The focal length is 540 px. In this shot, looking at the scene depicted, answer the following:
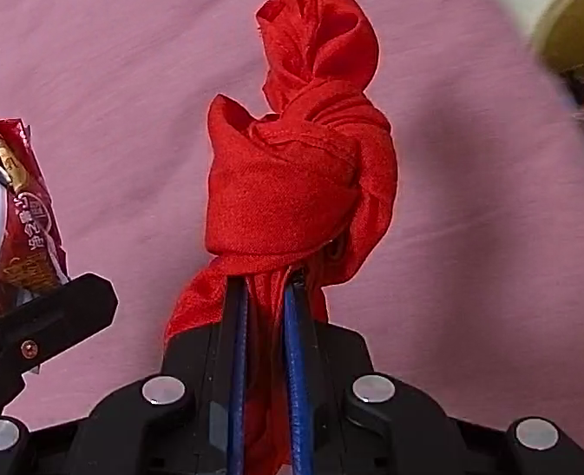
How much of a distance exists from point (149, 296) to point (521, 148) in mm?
216

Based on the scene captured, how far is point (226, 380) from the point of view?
86 mm

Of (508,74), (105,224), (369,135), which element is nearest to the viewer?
(369,135)

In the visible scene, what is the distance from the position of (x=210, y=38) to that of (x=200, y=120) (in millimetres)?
51

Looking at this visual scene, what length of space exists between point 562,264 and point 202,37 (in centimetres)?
23.6

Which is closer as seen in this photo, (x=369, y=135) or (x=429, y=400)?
(x=429, y=400)

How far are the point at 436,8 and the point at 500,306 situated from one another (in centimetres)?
15.7

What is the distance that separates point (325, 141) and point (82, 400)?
27.3cm

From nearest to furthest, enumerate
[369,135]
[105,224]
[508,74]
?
[369,135], [508,74], [105,224]

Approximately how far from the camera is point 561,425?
21.7 centimetres

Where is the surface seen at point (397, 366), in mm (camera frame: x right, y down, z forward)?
(51, 63, 249)

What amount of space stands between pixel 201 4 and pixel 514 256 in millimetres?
231

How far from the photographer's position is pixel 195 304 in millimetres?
124

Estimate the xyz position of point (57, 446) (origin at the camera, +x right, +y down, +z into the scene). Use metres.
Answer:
(-0.037, 0.035, 0.076)

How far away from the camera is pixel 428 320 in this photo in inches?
9.67

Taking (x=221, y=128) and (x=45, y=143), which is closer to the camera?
(x=221, y=128)

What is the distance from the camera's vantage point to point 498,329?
233 mm

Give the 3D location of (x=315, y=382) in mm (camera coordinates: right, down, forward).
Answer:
(4, 24, 87)

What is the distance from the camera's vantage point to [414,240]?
0.824ft

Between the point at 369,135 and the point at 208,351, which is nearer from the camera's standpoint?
the point at 208,351

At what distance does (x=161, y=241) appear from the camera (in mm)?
300

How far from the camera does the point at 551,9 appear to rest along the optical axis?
17.85 inches

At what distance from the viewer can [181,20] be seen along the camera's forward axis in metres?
0.306
